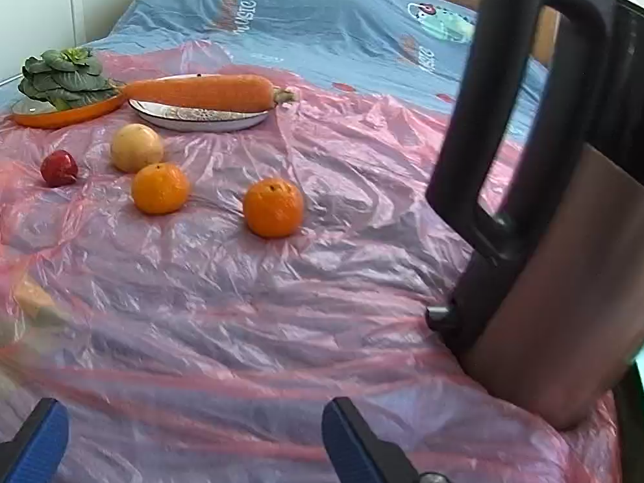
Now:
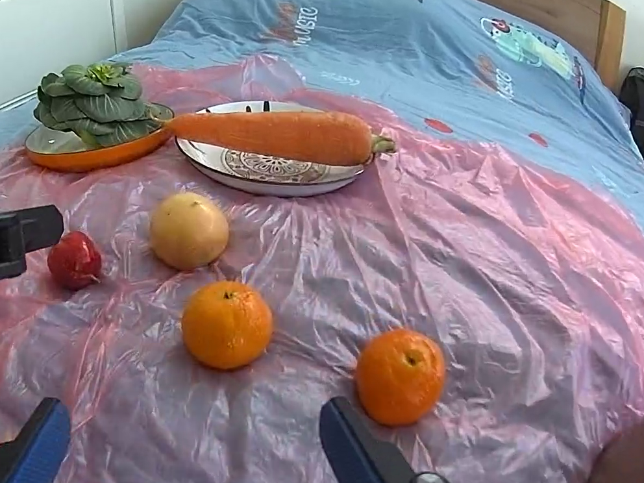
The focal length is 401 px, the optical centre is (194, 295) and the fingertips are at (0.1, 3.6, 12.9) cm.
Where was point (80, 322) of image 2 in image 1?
[65, 200]
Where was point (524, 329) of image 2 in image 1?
[376, 190]
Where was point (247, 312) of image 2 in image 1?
[171, 175]
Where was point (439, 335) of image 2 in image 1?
[305, 191]
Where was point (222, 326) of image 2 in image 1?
[154, 182]
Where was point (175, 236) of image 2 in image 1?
[127, 151]
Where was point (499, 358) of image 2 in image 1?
[352, 203]
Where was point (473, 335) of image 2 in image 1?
[332, 192]
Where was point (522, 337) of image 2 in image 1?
[373, 194]
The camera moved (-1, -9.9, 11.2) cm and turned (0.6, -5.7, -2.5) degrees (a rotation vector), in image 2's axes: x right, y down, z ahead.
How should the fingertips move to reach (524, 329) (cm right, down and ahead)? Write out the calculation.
In image 1: (376, 190)
Lens distortion: too large to triangulate
Estimated depth ≈ 17.8 cm
Right of the camera ≈ 19.7 cm
Down from the camera ≈ 2.0 cm
Offset = (right, down, depth) - fingertips = (19.7, 2.0, 17.8) - (0.1, 3.6, 12.9) = (19.6, -1.6, 4.9) cm
Between the fingers? no
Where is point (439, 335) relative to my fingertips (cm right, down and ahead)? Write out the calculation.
In image 1: (305, 191)
Lens distortion: too large to triangulate
Estimated depth ≈ 18.8 cm
Right of the camera ≈ 13.4 cm
Down from the camera ≈ 2.2 cm
Offset = (right, down, depth) - fingertips = (13.4, 2.2, 18.8) - (0.1, 3.6, 12.9) = (13.3, -1.4, 5.9) cm
Between the fingers? no
